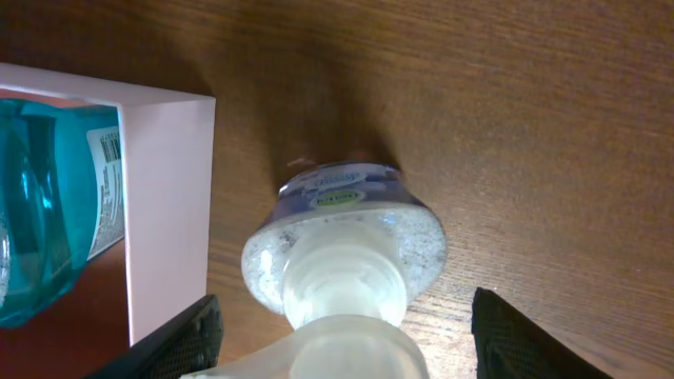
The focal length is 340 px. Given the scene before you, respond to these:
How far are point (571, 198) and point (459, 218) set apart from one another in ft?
0.24

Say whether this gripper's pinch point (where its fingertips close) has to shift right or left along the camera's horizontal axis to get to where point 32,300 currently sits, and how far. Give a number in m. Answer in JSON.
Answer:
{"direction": "left", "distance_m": 0.105}

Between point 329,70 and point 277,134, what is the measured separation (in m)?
0.05

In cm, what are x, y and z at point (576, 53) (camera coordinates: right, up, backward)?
(14.1, 7.9, -19.7)

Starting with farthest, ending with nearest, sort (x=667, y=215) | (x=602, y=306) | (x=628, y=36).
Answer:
(x=602, y=306), (x=667, y=215), (x=628, y=36)

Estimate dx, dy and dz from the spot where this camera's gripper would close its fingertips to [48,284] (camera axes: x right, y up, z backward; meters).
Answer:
(-0.103, 0.000, -0.028)

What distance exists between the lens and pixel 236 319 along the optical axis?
26.4 centimetres

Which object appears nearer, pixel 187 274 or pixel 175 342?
pixel 175 342

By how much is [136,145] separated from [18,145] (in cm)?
3.9

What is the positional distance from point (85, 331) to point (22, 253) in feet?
0.68

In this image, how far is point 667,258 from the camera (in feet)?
0.75

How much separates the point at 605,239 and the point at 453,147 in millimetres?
123

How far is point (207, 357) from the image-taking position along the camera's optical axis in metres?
0.09

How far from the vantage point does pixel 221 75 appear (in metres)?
0.21

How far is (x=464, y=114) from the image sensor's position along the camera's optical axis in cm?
21.0

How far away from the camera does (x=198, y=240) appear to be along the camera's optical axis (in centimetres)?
22.6

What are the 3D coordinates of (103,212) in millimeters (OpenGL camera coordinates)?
(-95, -10, -140)

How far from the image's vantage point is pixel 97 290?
0.26 m

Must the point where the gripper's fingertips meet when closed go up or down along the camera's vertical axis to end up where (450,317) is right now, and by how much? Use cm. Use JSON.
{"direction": "down", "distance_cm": 6.1}

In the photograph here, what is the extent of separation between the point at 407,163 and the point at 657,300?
0.669 ft

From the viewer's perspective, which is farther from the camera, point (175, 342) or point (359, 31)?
point (359, 31)

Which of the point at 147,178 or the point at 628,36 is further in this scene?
the point at 628,36

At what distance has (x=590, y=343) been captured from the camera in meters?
0.25

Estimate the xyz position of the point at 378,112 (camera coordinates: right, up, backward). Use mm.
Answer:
(28, 48, -213)

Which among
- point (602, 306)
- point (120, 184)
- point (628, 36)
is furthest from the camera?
point (602, 306)

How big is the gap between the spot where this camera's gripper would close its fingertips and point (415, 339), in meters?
0.19

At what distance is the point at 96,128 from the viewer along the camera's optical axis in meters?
0.13
